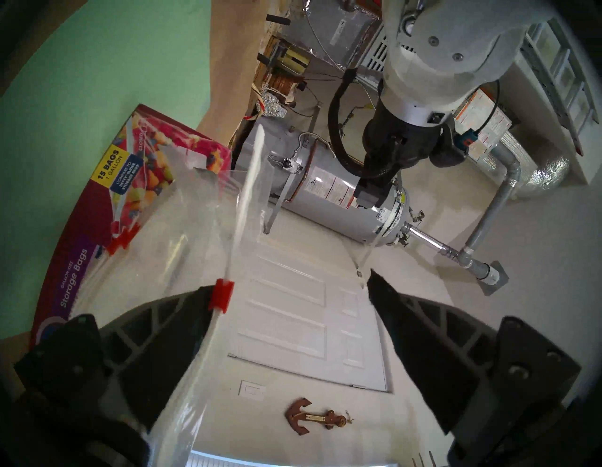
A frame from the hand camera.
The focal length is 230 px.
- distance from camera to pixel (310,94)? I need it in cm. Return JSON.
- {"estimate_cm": 178.9}
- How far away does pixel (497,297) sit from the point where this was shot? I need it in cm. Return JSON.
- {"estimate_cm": 186.7}
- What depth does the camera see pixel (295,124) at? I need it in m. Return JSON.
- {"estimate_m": 1.780}
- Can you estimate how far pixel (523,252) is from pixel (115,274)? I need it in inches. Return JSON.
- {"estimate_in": 109.7}
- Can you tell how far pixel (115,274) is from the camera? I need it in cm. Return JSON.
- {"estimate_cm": 13.0}
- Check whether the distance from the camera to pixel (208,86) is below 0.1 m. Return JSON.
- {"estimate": false}
